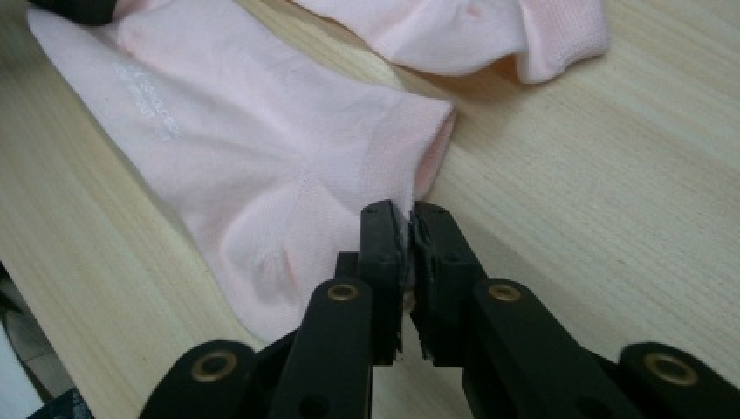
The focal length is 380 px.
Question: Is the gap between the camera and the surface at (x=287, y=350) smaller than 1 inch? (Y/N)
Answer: N

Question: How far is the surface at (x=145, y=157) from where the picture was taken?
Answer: about 112 millimeters

